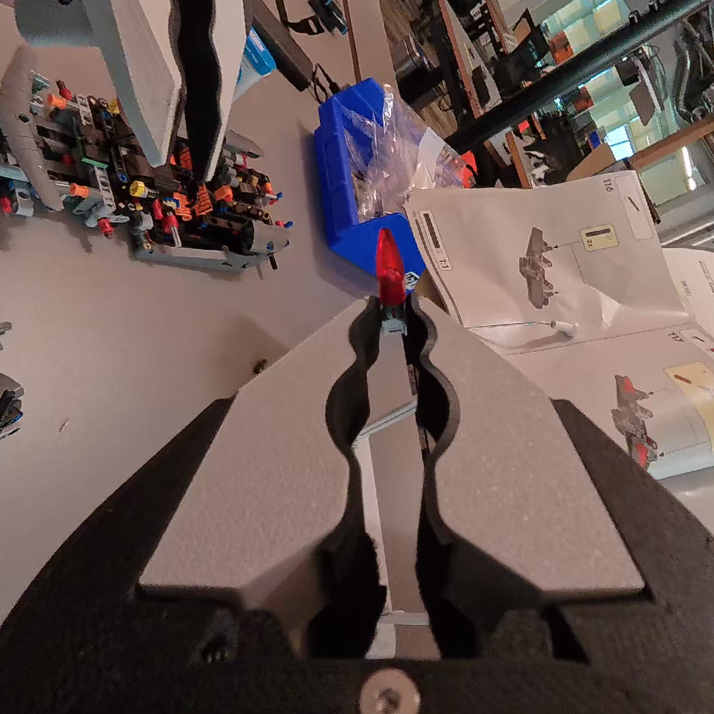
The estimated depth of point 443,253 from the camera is 361 mm.
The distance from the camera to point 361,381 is 102 mm.
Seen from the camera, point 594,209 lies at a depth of 379 mm.
